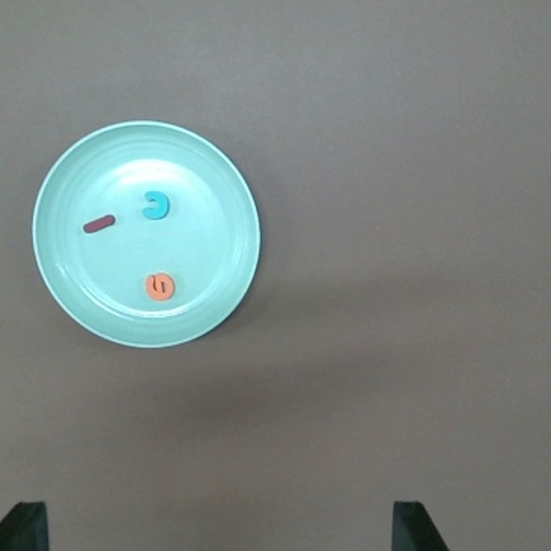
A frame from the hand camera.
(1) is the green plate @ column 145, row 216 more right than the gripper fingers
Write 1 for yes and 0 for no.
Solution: 0
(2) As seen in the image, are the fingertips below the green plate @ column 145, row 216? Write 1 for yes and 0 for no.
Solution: 1
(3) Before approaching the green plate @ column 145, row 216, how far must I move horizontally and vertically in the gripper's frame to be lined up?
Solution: left 9.2 centimeters / up 10.0 centimeters
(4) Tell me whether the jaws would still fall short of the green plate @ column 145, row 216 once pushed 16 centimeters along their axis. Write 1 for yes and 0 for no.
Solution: 1
